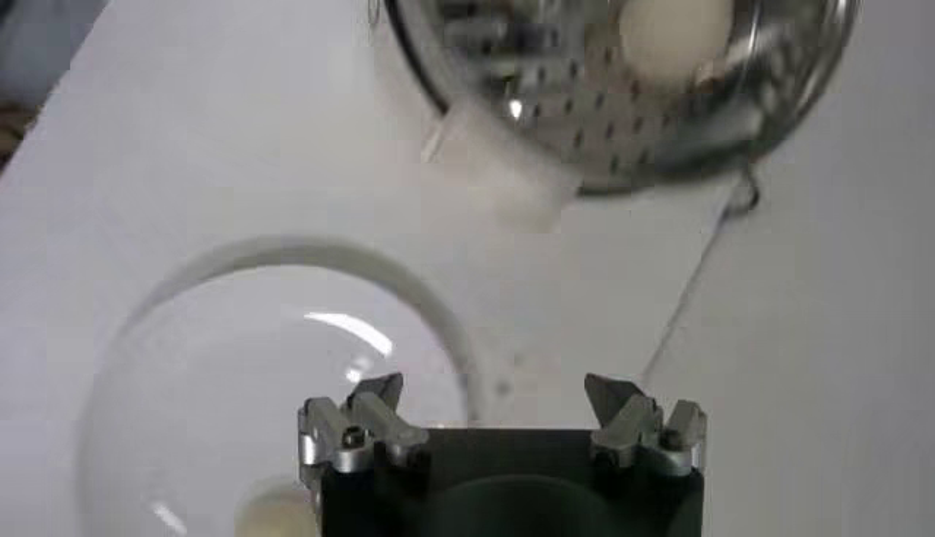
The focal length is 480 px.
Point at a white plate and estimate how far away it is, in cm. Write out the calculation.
Location: (271, 336)
Edges: (78, 476), (414, 312)
Size in pixels = √((414 − 78)² + (476 − 312)²) = 374 px
True size ≈ 30.1 cm
Distance from the camera = focal length × true size ÷ size in pixels = 480 × 30.1 ÷ 374 = 38.6 cm
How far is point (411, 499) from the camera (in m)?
0.13
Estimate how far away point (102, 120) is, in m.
0.37
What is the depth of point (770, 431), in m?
0.39
